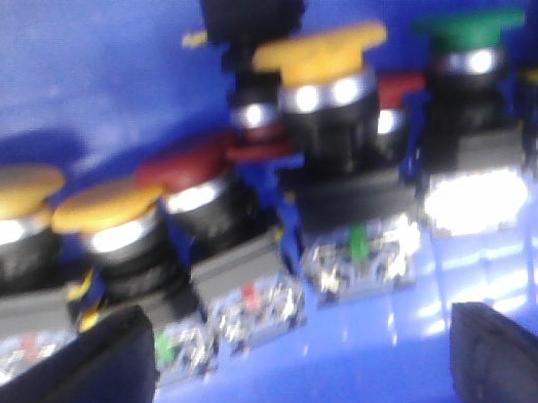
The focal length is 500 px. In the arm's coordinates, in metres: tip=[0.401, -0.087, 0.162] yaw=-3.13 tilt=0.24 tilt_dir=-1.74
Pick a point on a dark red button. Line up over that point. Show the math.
Dark red button: pixel (188, 165)
Going straight down, the gripper lands at: (286, 292)
Gap right in the picture ≈ -0.034 m
Gap up in the picture ≈ 0.045 m
Picture right, in the arm's axes = (cos(yaw), sin(yaw)) = (cos(-3.13), sin(-3.13)) = (-1.000, -0.012)
Picture up, in the arm's axes = (-sin(yaw), cos(yaw)) = (0.012, -1.000)
Move = gap right · picture right + gap up · picture up = -0.034 · (-1.000, -0.012) + 0.045 · (0.012, -1.000) = (0.035, -0.045) m
Goal = tip + move = (0.401, -0.087) + (0.035, -0.045) = (0.436, -0.132) m
Distance to move = √(0.035² + (-0.045)²) = 0.057 m
Lined up to begin with (within 0.02 m)? 0.057 ≥ 0.02, so no
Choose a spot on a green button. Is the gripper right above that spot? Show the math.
Green button: pixel (469, 25)
Going straight down, the gripper lands at: (286, 292)
Gap right in the picture ≈ 0.054 m
Gap up in the picture ≈ 0.092 m
Picture right, in the arm's axes = (cos(yaw), sin(yaw)) = (cos(-3.13), sin(-3.13)) = (-1.000, -0.012)
Picture up, in the arm's axes = (-sin(yaw), cos(yaw)) = (0.012, -1.000)
Move = gap right · picture right + gap up · picture up = 0.054 · (-1.000, -0.012) + 0.092 · (0.012, -1.000) = (-0.053, -0.093) m
Goal = tip + move = (0.401, -0.087) + (-0.053, -0.093) = (0.348, -0.180) m
Distance to move = √((-0.053)² + (-0.093)²) = 0.107 m
Lined up (within 0.02 m)? 0.107 ≥ 0.02, so no
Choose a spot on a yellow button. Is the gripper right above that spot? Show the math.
Yellow button: pixel (320, 52)
Going straight down, the gripper lands at: (286, 292)
Gap right in the picture ≈ 0.006 m
Gap up in the picture ≈ 0.078 m
Picture right, in the arm's axes = (cos(yaw), sin(yaw)) = (cos(-3.13), sin(-3.13)) = (-1.000, -0.012)
Picture up, in the arm's axes = (-sin(yaw), cos(yaw)) = (0.012, -1.000)
Move = gap right · picture right + gap up · picture up = 0.006 · (-1.000, -0.012) + 0.078 · (0.012, -1.000) = (-0.005, -0.078) m
Goal = tip + move = (0.401, -0.087) + (-0.005, -0.078) = (0.396, -0.165) m
Distance to move = √((-0.005)² + (-0.078)²) = 0.078 m
Lined up (within 0.02 m)? 0.078 ≥ 0.02, so no
